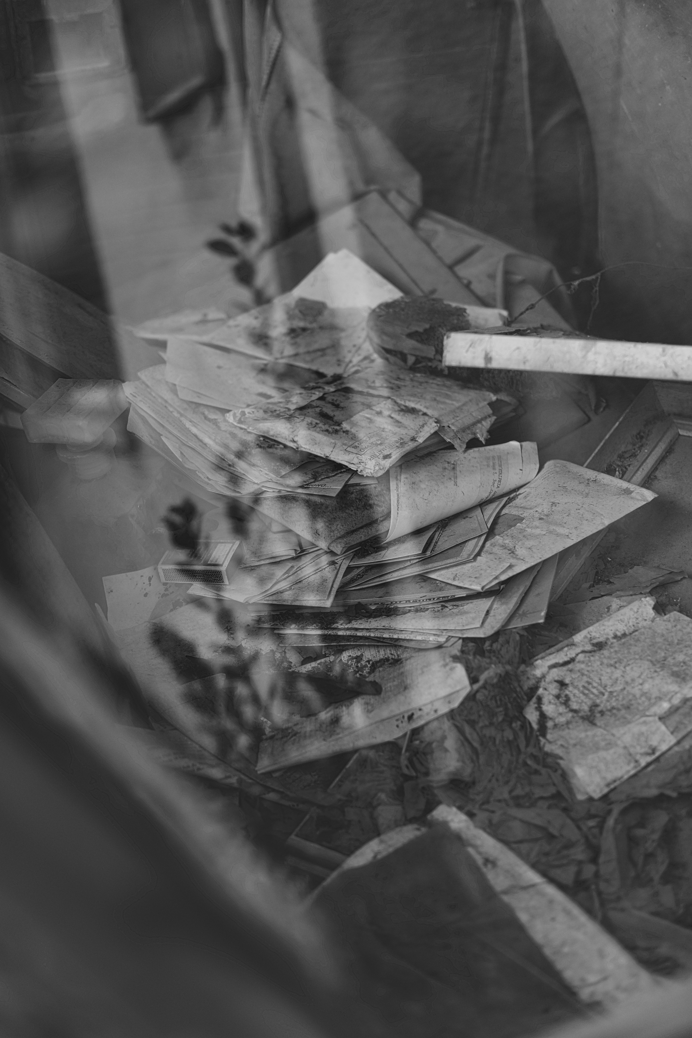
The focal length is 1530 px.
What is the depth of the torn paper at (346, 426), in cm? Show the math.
Endpoints: (229, 419), (494, 395)
Physical size: about 19.9 cm
Size in the image = sqrt((494 - 229)^2 + (419 - 395)^2) = 266 px
Distance from the camera = focal length * physical size / size in the image = 1530 * 19.9 / 266 = 114.5 cm
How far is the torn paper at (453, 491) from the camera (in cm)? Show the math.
Endpoints: (390, 504), (536, 445)
Physical size: about 11.0 cm
Size in the image = sqrt((536 - 390)^2 + (504 - 445)^2) = 157 px
Distance from the camera = focal length * physical size / size in the image = 1530 * 11.0 / 157 = 107.2 cm
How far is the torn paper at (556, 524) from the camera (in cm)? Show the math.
Endpoints: (431, 578), (618, 479)
Physical size: about 15.0 cm
Size in the image = sqrt((618 - 431)^2 + (578 - 479)^2) = 212 px
Distance from the camera = focal length * physical size / size in the image = 1530 * 15.0 / 212 = 108.3 cm
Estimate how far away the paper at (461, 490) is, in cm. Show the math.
Endpoints: (390, 505), (536, 445)
Physical size: about 11.1 cm
Size in the image = sqrt((536 - 390)^2 + (505 - 445)^2) = 158 px
Distance from the camera = focal length * physical size / size in the image = 1530 * 11.1 / 158 = 107.5 cm
